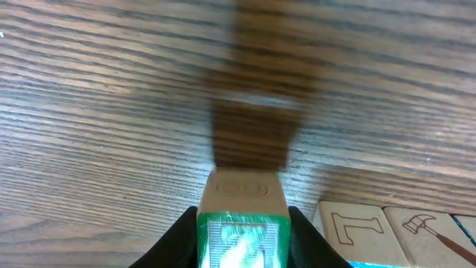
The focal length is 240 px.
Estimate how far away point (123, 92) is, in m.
0.097
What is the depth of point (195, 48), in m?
0.085
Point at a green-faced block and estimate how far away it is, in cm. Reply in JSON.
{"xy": [242, 222], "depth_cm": 7.7}
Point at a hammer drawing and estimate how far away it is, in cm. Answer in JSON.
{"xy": [430, 228], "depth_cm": 10.2}
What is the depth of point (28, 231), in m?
0.156
